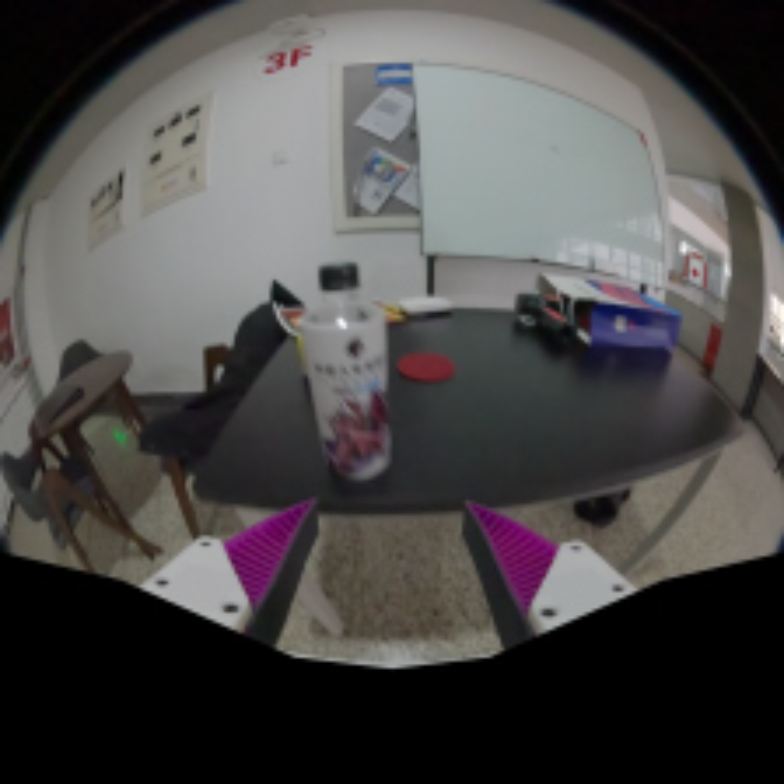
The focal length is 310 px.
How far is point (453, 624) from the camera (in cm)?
74.1
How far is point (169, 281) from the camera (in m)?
1.39
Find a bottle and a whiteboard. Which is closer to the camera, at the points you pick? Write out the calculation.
Bottle: pixel (344, 337), depth ≈ 21.2 cm
Whiteboard: pixel (509, 166), depth ≈ 81.6 cm
Depths: 21.2 < 81.6
Closer to the camera: bottle
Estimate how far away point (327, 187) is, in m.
1.20
